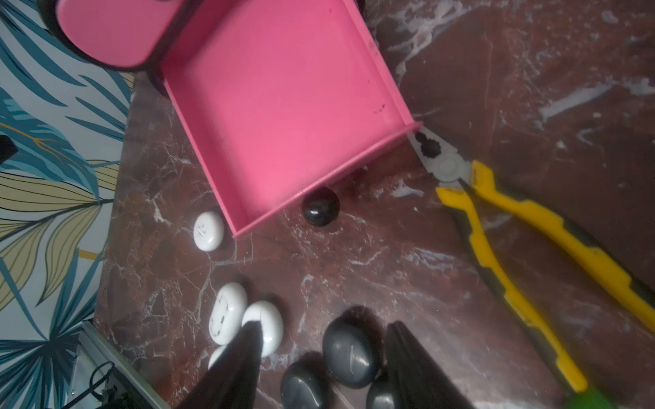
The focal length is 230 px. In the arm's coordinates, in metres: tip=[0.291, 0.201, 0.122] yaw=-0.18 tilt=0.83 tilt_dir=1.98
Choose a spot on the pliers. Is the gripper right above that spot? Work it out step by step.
Pliers: pixel (483, 250)
Where the gripper would land: (392, 292)
Offset right in the picture ≈ 0.064 m
Offset up in the picture ≈ 0.033 m
Picture right, in the arm's axes = (cos(yaw), sin(yaw)) = (cos(-0.18), sin(-0.18)) = (0.984, -0.179)
Picture up, in the arm's axes = (-sin(yaw), cos(yaw)) = (0.179, 0.984)
Move = offset right * picture right + offset up * picture up = 0.064 * (0.984, -0.179) + 0.033 * (0.179, 0.984) = (0.069, 0.021) m
Goal = tip + move = (0.291, 0.201) + (0.069, 0.021) = (0.360, 0.222) m
Length of the move = sqrt(0.069^2 + 0.021^2) = 0.072 m
Lined up (within 0.02 m)? 0.072 >= 0.02, so no
